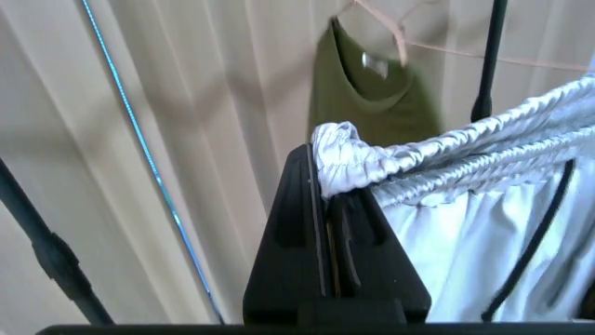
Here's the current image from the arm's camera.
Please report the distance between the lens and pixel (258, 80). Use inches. 22.5
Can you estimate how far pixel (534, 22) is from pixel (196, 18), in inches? 32.6
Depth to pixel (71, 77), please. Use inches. 18.2
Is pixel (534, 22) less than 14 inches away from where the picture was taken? No
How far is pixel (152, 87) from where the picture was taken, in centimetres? 51.7
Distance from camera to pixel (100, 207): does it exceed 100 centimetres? No
